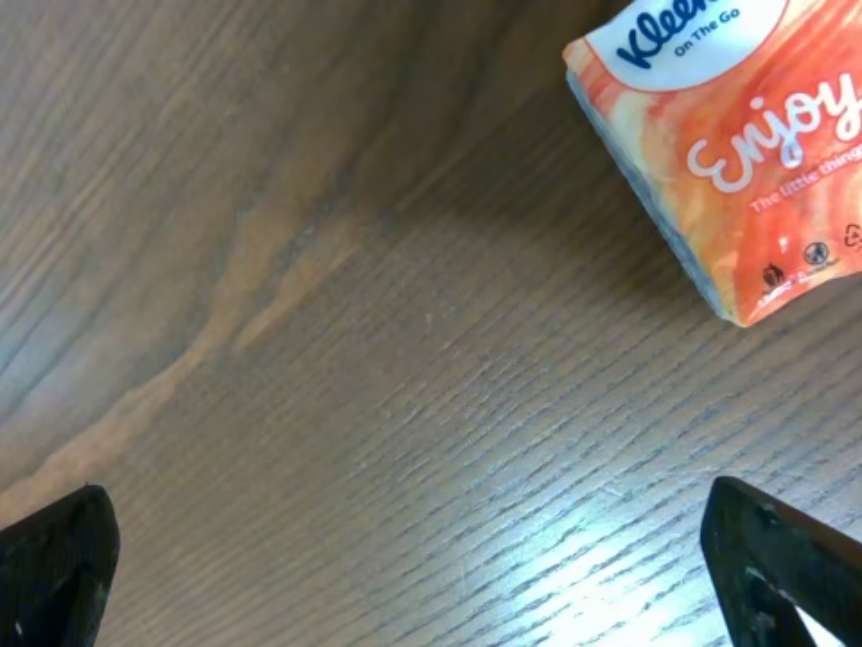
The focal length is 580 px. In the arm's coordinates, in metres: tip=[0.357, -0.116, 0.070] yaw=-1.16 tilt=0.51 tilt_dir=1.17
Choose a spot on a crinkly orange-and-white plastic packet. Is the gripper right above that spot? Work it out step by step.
Crinkly orange-and-white plastic packet: pixel (782, 117)
Where the gripper would land: (500, 423)
Error right in the image: about 0.061 m
Error up in the image: about 0.073 m
Image right, in the arm's axes = (cos(yaw), sin(yaw)) = (cos(-1.16), sin(-1.16)) = (0.399, -0.917)
Image up, in the arm's axes = (-sin(yaw), cos(yaw)) = (0.917, 0.399)
Move = error right * image right + error up * image up = 0.061 * (0.399, -0.917) + 0.073 * (0.917, 0.399) = (0.091, -0.027) m
Target = tip + move = (0.357, -0.116) + (0.091, -0.027) = (0.448, -0.143) m
Length of the move = sqrt(0.091^2 + (-0.027)^2) = 0.095 m
Lined up (within 0.02 m)? 0.095 >= 0.02, so no
